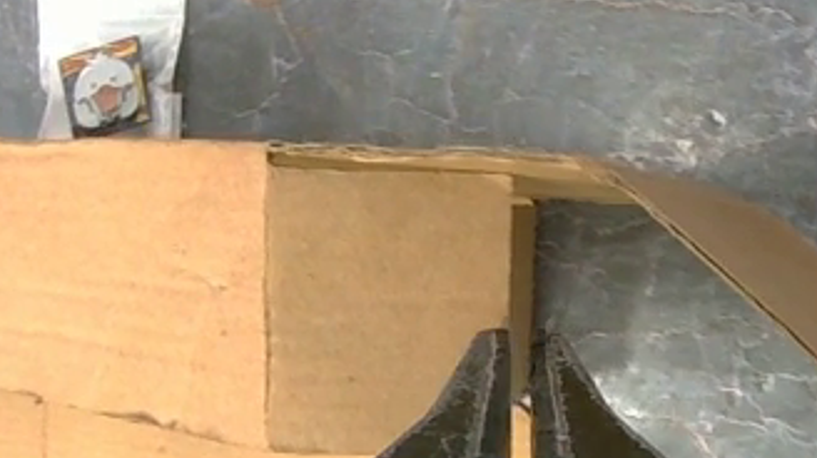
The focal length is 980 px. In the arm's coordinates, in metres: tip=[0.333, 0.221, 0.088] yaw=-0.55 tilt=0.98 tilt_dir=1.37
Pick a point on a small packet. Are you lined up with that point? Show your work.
Small packet: pixel (113, 1)
Spot straight below the gripper: (673, 321)
Gap right in the picture ≈ -0.173 m
Gap up in the picture ≈ 0.092 m
Picture right, in the arm's axes = (cos(yaw), sin(yaw)) = (cos(-0.55), sin(-0.55)) = (0.853, -0.523)
Picture up, in the arm's axes = (-sin(yaw), cos(yaw)) = (0.523, 0.853)
Move = gap right × picture right + gap up × picture up = -0.173 × (0.853, -0.523) + 0.092 × (0.523, 0.853) = (-0.099, 0.169) m
Goal = tip + move = (0.333, 0.221) + (-0.099, 0.169) = (0.234, 0.390) m
Length of the move = √((-0.099)² + 0.169²) = 0.196 m
Lined up (within 0.02 m)? 0.196 ≥ 0.02, so no
